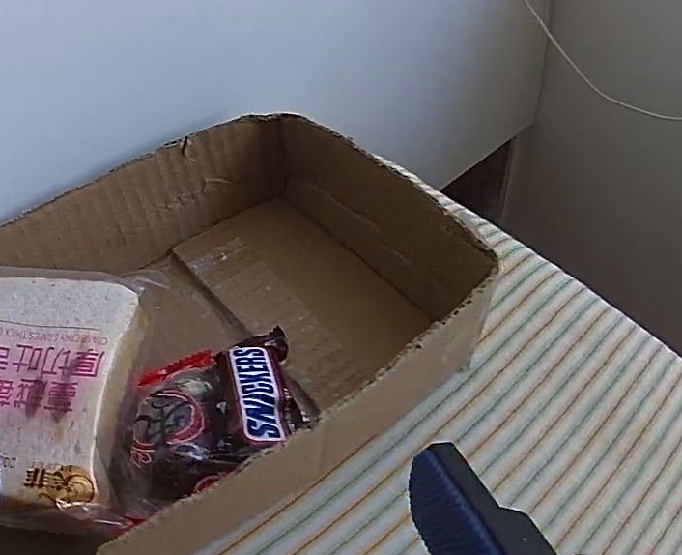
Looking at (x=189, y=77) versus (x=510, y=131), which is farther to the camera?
(x=510, y=131)

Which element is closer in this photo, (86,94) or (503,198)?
(86,94)

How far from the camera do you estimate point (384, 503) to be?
228 mm

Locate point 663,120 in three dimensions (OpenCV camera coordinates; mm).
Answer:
(337, -155, 530)

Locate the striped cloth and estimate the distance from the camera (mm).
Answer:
[582,412], 258 mm

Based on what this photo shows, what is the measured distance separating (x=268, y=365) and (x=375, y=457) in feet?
0.197

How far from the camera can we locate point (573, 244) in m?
0.704

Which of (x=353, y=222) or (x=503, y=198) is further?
(x=503, y=198)

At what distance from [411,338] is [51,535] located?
7.21 inches

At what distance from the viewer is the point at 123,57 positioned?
26.6 cm

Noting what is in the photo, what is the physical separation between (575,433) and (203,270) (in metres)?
0.203

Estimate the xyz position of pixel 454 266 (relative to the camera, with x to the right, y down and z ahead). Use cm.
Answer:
(5.1, -0.5, 26.4)

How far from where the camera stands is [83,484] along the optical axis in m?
0.175

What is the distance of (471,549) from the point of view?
88mm

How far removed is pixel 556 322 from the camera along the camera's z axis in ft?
0.962

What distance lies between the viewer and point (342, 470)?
0.238 metres

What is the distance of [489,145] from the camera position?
614 millimetres

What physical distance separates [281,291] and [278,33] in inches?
6.08
